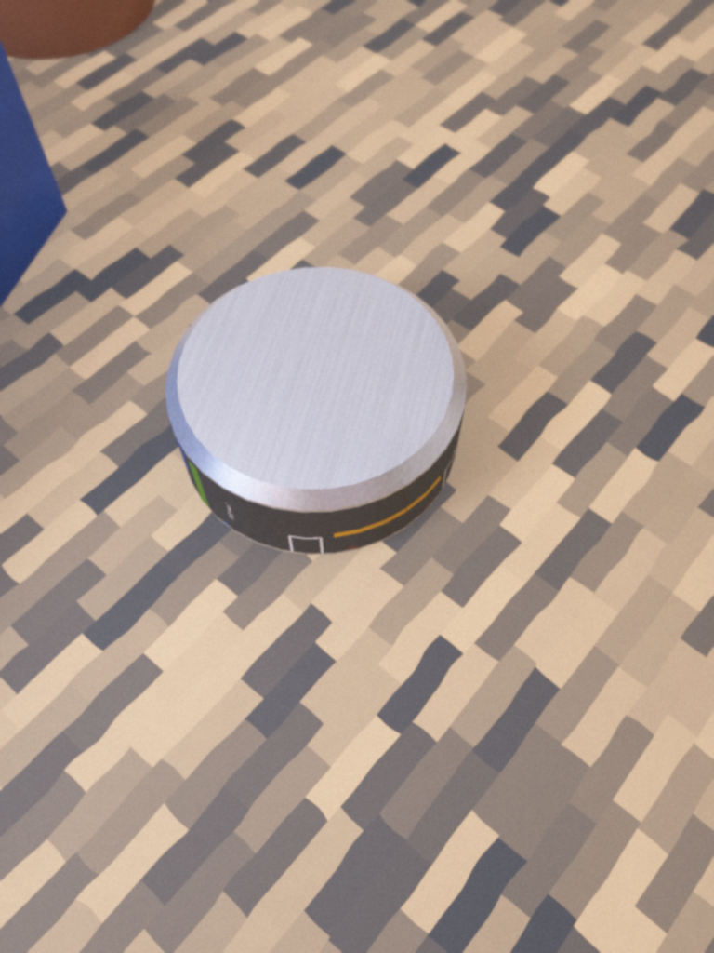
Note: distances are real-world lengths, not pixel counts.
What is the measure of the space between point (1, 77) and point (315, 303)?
12.5cm

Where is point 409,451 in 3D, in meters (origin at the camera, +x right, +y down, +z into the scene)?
(0.014, -0.006, 0.216)

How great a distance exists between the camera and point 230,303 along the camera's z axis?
0.242 meters

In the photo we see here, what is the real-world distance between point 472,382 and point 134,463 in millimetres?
111

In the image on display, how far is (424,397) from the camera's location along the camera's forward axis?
0.737ft

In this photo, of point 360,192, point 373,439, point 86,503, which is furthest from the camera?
point 360,192

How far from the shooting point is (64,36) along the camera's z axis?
35.2 cm

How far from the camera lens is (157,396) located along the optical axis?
26.8 centimetres

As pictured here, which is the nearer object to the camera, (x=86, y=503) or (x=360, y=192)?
(x=86, y=503)

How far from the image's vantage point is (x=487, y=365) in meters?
0.274

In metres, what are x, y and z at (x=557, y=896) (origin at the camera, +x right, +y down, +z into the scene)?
(0.047, 0.099, 0.195)

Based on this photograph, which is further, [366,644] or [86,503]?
[86,503]

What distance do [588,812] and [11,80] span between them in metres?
0.275

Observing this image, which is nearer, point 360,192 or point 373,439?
point 373,439

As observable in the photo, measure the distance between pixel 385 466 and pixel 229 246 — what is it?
0.433 ft

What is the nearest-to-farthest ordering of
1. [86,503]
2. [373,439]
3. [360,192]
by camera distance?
1. [373,439]
2. [86,503]
3. [360,192]

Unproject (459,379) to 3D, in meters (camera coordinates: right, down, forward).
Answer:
(0.029, -0.027, 0.230)

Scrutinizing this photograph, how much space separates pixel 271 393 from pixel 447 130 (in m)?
0.171

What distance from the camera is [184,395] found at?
22.5 cm

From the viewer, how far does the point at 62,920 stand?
0.193 metres

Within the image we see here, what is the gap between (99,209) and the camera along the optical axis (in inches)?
12.27

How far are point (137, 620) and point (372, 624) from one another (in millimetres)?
66

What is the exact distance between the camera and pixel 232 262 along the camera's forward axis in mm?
298
